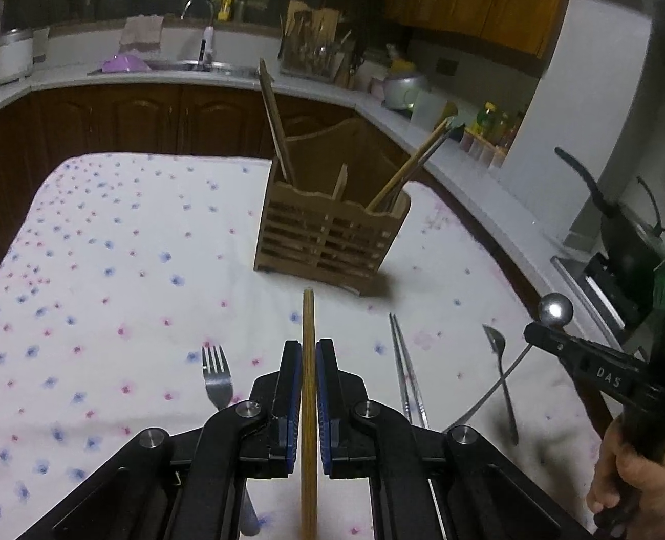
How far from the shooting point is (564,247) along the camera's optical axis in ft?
2.299

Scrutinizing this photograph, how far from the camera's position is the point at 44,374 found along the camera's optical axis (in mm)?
178

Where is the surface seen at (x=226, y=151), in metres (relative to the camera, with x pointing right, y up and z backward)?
(-0.437, 0.502, -1.207)

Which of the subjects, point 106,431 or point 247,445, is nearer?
point 247,445

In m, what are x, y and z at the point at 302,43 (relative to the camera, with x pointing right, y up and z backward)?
(-0.123, 1.120, -1.263)

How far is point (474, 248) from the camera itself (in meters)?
0.585

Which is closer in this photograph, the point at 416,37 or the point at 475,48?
the point at 475,48

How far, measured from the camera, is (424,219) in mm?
606

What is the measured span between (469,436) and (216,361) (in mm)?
244

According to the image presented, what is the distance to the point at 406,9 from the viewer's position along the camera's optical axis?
121.2 centimetres

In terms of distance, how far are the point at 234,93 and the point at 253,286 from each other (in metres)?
1.038

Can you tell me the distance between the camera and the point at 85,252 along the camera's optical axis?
0.289 metres

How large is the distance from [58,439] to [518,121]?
1.491 metres

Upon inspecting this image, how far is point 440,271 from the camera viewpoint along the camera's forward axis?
19.19 inches

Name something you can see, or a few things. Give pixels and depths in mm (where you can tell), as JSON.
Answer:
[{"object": "flowered tablecloth", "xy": [115, 291], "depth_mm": 272}, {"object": "wooden chopstick", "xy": [307, 394]}, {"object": "wooden utensil holder", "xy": [330, 235], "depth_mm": 338}, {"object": "fork", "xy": [217, 378], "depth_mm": 249}]

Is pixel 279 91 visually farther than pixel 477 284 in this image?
Yes

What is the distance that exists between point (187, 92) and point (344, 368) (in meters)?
1.176

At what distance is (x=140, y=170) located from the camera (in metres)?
0.446
